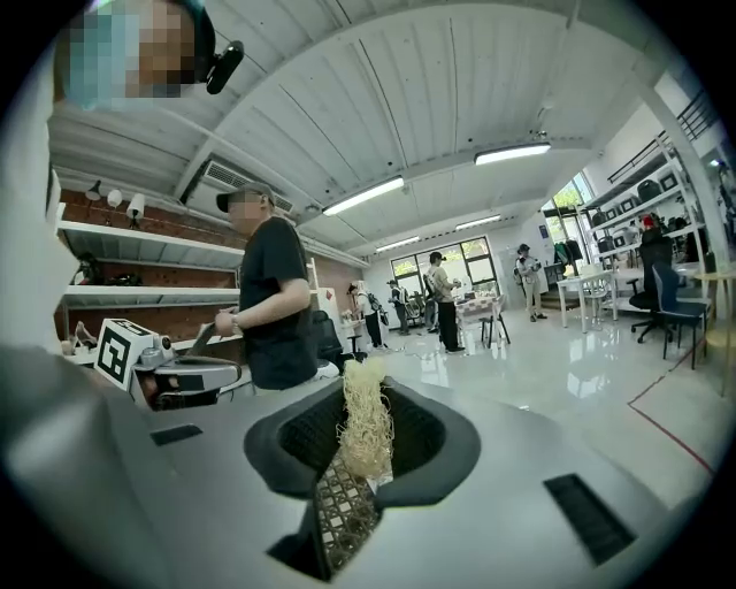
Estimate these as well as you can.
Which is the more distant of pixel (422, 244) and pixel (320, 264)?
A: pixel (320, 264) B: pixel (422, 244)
B

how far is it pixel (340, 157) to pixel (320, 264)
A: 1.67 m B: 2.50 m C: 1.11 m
B

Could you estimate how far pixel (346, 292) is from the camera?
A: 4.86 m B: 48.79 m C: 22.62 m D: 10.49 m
A

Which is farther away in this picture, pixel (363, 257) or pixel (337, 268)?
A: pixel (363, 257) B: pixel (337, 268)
A

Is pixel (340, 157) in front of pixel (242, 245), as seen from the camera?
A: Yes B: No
A

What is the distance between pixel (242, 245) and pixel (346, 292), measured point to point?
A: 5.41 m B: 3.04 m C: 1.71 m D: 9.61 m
B

